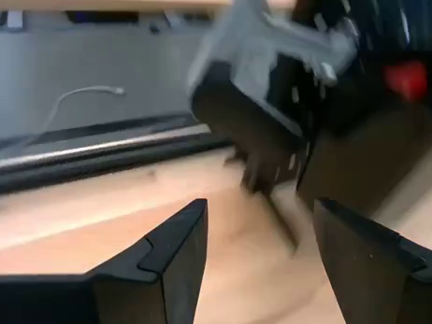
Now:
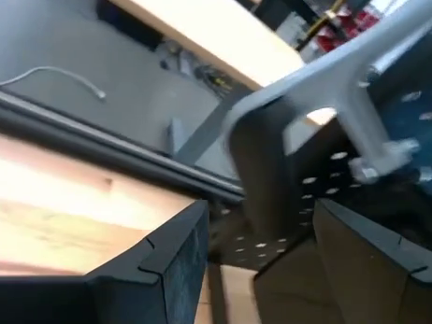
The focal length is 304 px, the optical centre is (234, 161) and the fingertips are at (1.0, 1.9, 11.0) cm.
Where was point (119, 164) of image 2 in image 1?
[149, 157]
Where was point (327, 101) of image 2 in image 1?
[254, 41]
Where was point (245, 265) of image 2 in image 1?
[288, 178]
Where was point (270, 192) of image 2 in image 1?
[260, 128]
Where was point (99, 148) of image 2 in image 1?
[124, 155]
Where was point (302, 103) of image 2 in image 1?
[231, 54]
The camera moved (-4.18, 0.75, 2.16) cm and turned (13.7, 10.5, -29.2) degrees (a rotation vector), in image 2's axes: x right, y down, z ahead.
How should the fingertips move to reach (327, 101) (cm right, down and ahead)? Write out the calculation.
Same point in image 1: (254, 41)
Lens distortion: small
With the camera's turn undone = (254, 41) rotated by (-13.7, -10.5, 29.2) degrees = (236, 127)
Disparity in x = 236 - 327 = -91 px
Pixels from centre = 236 - 234 = 2 px
Depth = (focal length * move right - pixels from centre * move ahead) / disparity = (304 * (-4.18) - 2 * 2.16) / (-91) = (-1270.72 - 4.32) / (-91) = -1275.04 / (-91) = 14.0 cm
Right of the camera = (x - centre x) * depth / focal length = (327 - 234) * 14.0 / 304 = 4.3 cm
Down from the camera = (y - centre y) * depth / focal length = (101 - 161) * 14.0 / 304 = -2.8 cm
From the fingertips = (right, down, depth) - fingertips = (4.3, -2.8, 14.0) - (1.0, 1.9, 11.0) = (3.3, -4.7, 3.0) cm
Is that point where the fingertips would close? no
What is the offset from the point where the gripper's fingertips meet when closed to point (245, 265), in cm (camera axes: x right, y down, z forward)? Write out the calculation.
Same point in image 1: (288, 178)
Lens distortion: small
With the camera's turn undone = (288, 178) rotated by (-13.7, -10.5, 29.2) degrees = (201, 261)
Disparity in x = 201 - 245 = -44 px
Pixels from centre = 201 - 234 = -33 px
Depth = (focal length * move right - pixels from centre * move ahead) / disparity = (304 * (-4.18) - (-33) * 2.16) / (-44) = (-1270.72 - (-71.28)) / (-44) = -1199.44 / (-44) = 27.3 cm
Right of the camera = (x - centre x) * depth / focal length = (245 - 234) * 27.3 / 304 = 1.0 cm
Down from the camera = (y - centre y) * depth / focal length = (265 - 161) * 27.3 / 304 = 9.3 cm
From the fingertips = (right, down, depth) - fingertips = (1.0, 9.3, 27.3) - (1.0, 1.9, 11.0) = (0.0, 7.4, 16.3) cm
Is that point where the fingertips would close? no
